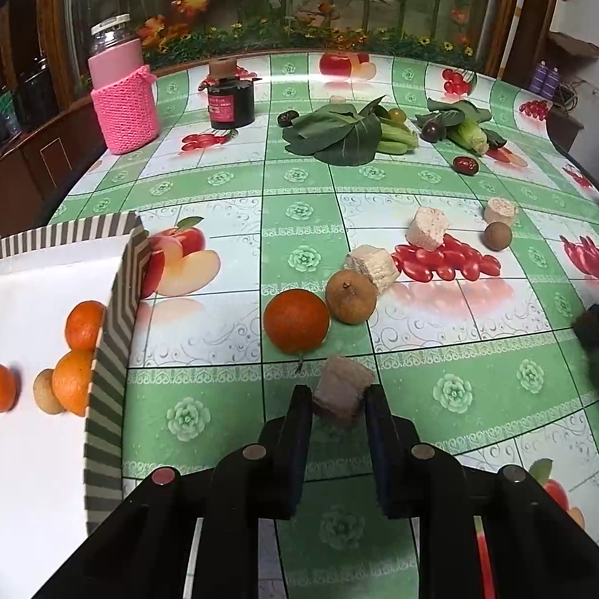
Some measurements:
<question>If a robot that mixes up left and right were told to grab the one on the right in this view, which of the small brown round fruit @ <499, 232> or the dark orange round fruit @ <296, 319> would it grab?
A: the small brown round fruit
B: the dark orange round fruit</question>
<answer>B: the dark orange round fruit</answer>
<question>Is the dark orange round fruit @ <296, 319>'s center x pixel coordinate less than the small brown round fruit @ <499, 232>'s?
A: yes
B: no</question>
<answer>A: yes</answer>
